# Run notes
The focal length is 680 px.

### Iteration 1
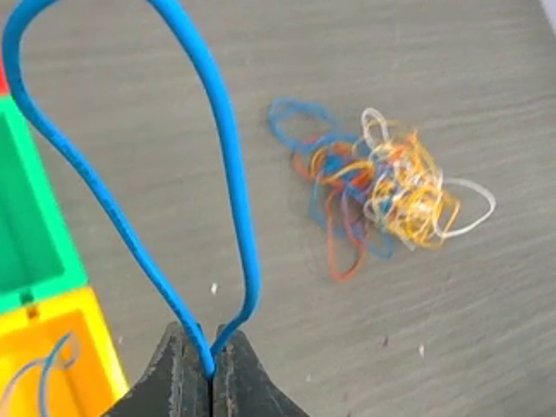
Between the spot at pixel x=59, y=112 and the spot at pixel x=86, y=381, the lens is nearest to the spot at pixel x=86, y=381.
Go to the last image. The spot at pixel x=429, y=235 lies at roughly 59.8 centimeters from the camera.

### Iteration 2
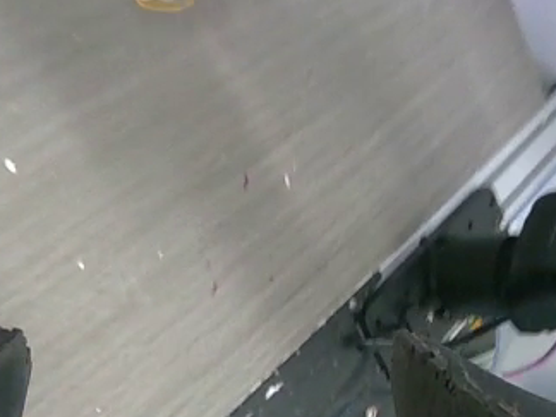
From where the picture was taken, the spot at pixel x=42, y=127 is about 34.4 centimeters away.
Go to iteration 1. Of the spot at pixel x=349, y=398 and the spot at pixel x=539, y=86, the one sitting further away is the spot at pixel x=539, y=86.
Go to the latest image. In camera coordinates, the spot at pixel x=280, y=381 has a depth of 43.0 centimeters.
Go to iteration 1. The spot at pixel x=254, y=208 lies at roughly 52.6 centimeters from the camera.
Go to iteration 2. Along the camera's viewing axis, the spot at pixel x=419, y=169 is 55.1 centimeters out.
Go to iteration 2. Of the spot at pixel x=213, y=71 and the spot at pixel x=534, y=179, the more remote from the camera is the spot at pixel x=534, y=179.
